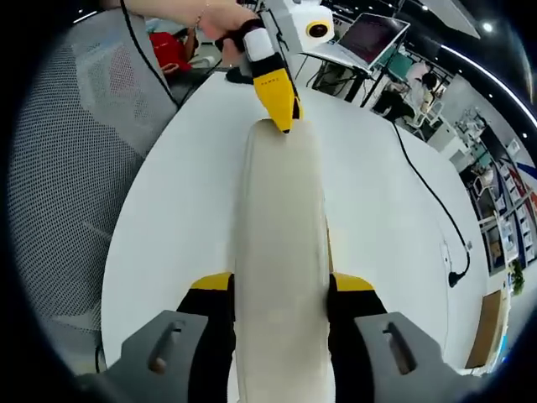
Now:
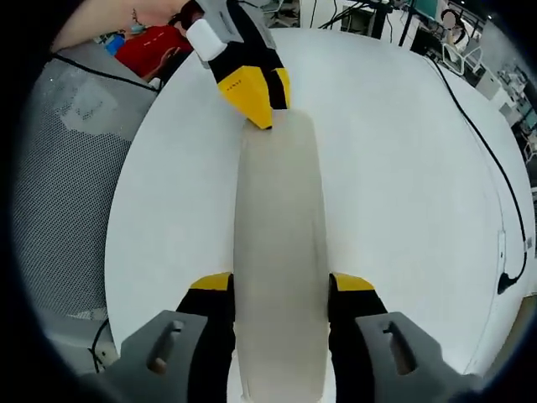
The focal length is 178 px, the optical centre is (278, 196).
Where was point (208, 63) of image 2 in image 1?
moved
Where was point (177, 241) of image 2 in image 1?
[218, 239]
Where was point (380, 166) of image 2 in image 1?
[354, 199]
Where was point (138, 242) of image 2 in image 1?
[166, 240]
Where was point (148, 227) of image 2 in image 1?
[182, 226]
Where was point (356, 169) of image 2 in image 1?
[340, 200]
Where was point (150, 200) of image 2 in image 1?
[184, 203]
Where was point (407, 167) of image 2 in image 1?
[369, 201]
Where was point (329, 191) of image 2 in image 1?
[326, 211]
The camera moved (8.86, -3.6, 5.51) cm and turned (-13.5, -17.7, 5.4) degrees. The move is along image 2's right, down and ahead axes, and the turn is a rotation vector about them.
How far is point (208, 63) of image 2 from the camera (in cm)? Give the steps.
Match in image 1: it moved, so can't triangulate
Depth ~ 9.3 cm
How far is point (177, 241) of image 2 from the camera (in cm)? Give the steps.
Match in image 1: (218, 239)
Lens distortion: too large to triangulate
Depth ~ 13.9 cm
